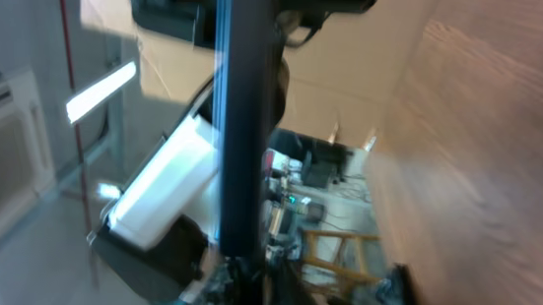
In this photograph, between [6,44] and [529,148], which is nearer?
[529,148]

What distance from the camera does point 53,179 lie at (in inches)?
143.04

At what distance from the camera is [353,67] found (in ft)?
2.784

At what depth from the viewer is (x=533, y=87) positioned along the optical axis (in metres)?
0.398

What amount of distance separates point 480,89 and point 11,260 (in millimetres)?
4379

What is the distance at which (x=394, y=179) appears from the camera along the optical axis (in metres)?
0.706

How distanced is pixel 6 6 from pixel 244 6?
146.32 inches

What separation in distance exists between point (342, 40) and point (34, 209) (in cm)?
395.9

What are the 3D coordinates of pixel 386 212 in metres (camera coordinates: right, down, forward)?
(0.251, 0.130, 0.703)

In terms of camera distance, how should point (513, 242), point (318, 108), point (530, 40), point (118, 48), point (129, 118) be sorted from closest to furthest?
1. point (513, 242)
2. point (530, 40)
3. point (318, 108)
4. point (118, 48)
5. point (129, 118)

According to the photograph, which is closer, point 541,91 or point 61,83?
point 541,91

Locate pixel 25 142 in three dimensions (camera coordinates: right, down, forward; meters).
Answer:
(-2.494, -0.105, 3.135)

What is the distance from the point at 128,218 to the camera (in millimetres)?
326

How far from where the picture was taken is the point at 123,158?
4932 mm

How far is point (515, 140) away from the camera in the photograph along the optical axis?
1.318 ft

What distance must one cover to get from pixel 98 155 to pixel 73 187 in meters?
0.546

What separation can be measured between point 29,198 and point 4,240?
0.463 meters

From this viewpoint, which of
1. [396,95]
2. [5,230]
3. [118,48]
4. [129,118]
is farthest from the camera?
[129,118]

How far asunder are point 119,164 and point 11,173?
1826 millimetres

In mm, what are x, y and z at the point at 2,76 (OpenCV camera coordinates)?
(-2423, -689, 2784)

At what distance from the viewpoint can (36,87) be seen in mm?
3157

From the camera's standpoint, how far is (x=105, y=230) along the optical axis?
1.100ft

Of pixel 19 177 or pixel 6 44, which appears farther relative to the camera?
pixel 19 177
